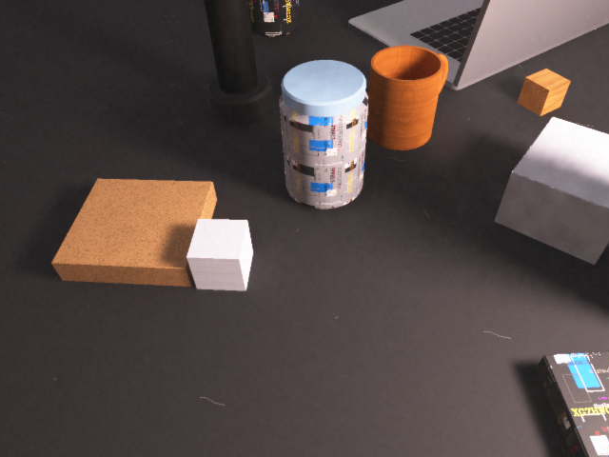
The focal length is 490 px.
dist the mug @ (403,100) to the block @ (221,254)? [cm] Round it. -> ~26 cm
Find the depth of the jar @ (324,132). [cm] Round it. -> ~43 cm
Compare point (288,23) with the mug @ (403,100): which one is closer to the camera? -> the mug @ (403,100)
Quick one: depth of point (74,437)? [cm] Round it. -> ~36 cm
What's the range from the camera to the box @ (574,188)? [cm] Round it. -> ~43 cm
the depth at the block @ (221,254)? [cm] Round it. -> ~41 cm
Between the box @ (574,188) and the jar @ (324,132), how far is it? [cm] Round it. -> ~22 cm
